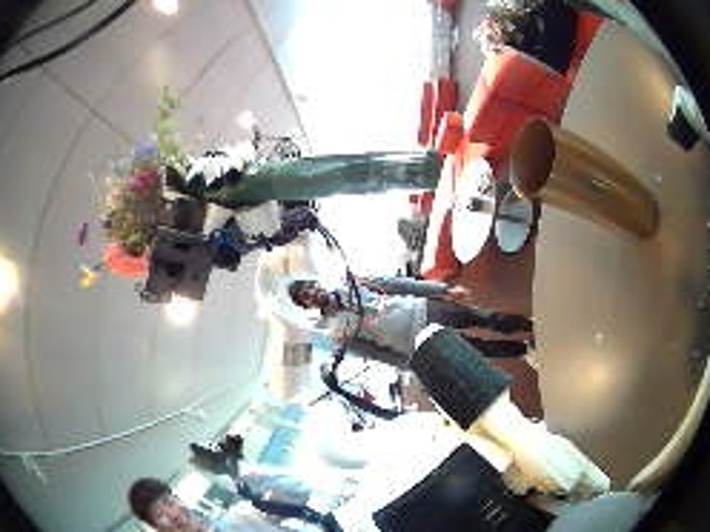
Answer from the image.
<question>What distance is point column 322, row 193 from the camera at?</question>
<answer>That's 0.175 m.</answer>
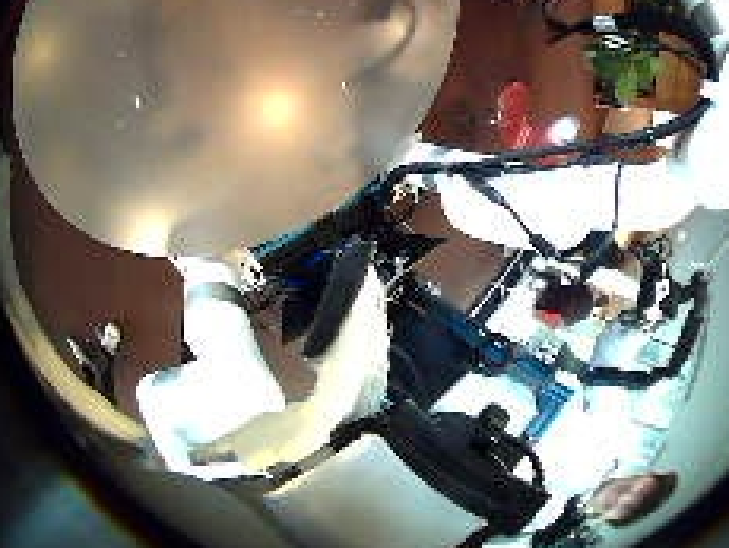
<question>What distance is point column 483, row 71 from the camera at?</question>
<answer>That's 1.175 m.</answer>
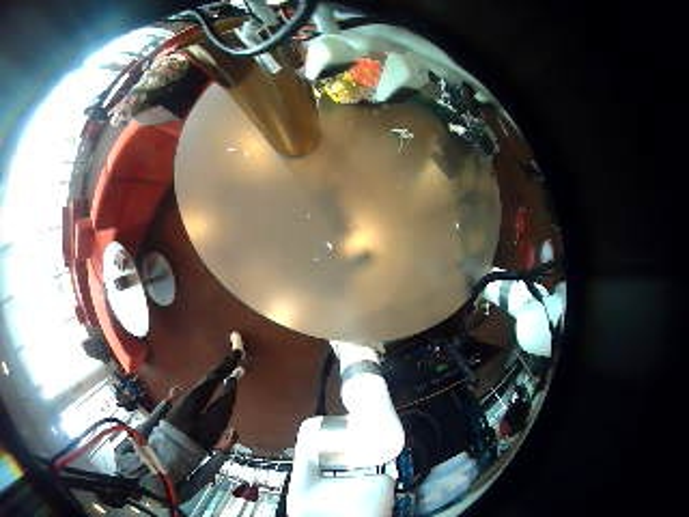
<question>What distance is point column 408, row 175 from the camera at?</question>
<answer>That's 0.215 m.</answer>
